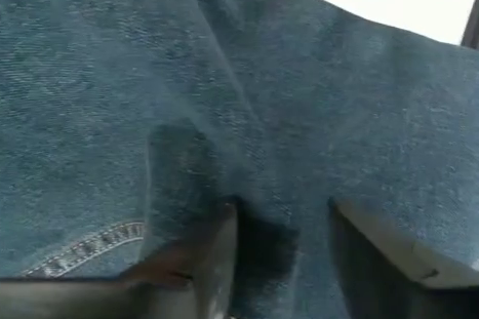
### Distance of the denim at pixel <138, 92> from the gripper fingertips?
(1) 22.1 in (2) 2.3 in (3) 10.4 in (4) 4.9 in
(2)

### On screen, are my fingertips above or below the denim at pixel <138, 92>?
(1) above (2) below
(2)

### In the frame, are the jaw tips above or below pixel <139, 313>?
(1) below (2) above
(2)

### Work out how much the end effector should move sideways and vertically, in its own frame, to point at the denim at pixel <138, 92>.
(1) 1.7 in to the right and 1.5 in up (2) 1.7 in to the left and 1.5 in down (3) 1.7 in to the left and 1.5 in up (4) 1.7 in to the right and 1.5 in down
(3)

